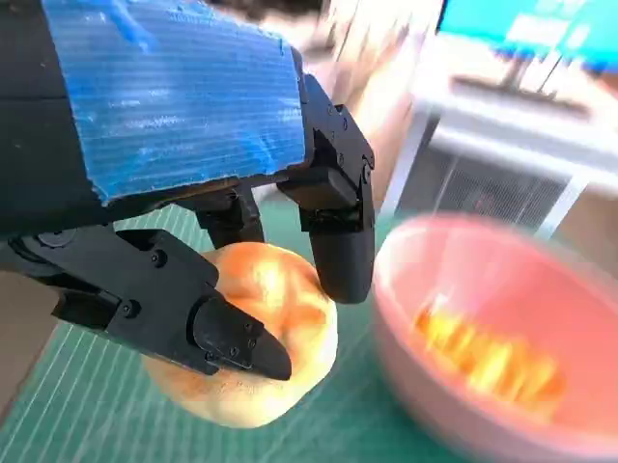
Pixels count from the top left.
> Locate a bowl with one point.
(492, 289)
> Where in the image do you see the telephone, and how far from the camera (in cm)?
The camera can't see the telephone from here.
